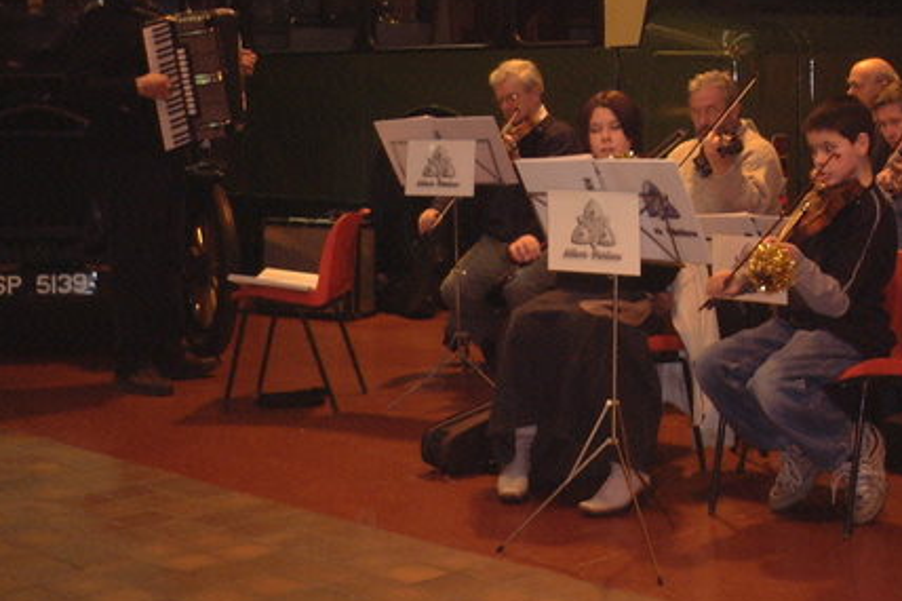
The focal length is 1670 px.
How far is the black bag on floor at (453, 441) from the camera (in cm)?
641.8
